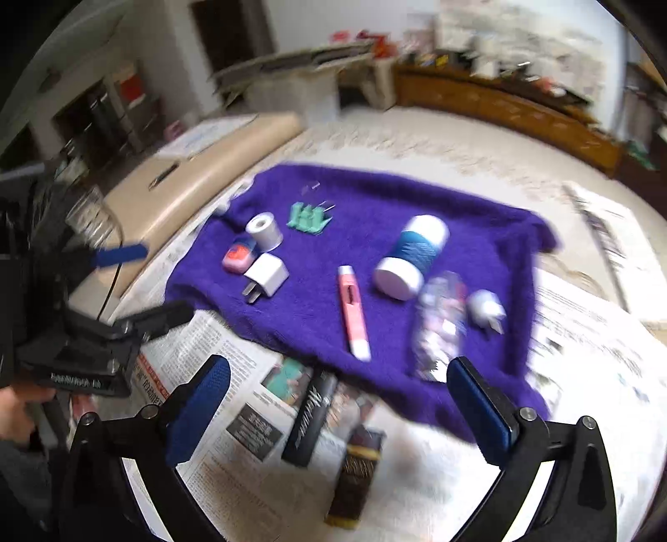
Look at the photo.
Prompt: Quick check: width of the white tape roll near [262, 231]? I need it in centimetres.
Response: 3.0 cm

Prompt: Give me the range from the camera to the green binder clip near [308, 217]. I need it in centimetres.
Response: 27.6 cm

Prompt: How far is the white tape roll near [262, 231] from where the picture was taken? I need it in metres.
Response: 0.254 m

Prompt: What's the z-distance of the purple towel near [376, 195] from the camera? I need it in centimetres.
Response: 29.1 cm

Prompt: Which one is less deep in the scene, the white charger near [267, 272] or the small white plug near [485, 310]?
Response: the small white plug

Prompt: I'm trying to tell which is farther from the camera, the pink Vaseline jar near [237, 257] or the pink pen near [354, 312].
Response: the pink Vaseline jar

